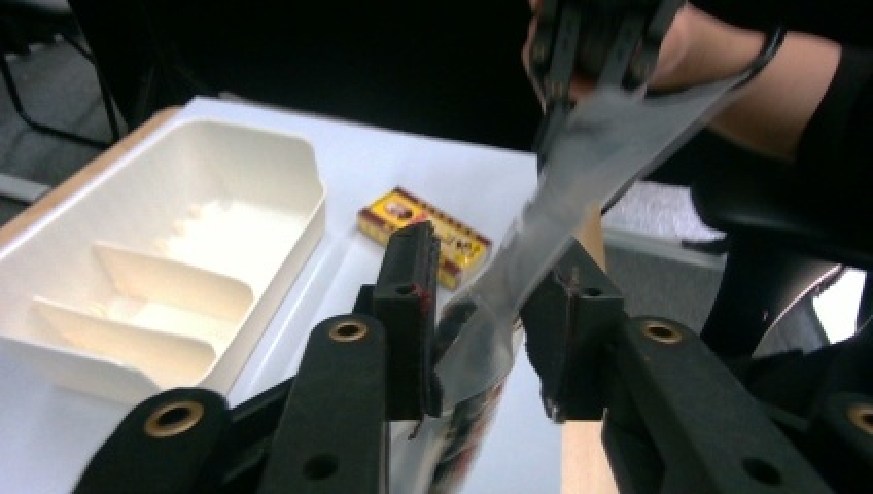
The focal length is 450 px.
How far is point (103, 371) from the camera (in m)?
0.249
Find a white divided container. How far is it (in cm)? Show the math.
Location: (149, 272)
Opposite edges: (72, 196), (271, 316)
Apparent size = sqrt((271 - 72)**2 + (316 - 196)**2) = 232 px
Physical size ~ 16.1 cm
Distance = focal length * physical size / apparent size = 450 * 16.1 / 232 = 31.2 cm
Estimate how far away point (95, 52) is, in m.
1.277
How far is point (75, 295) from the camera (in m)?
0.320
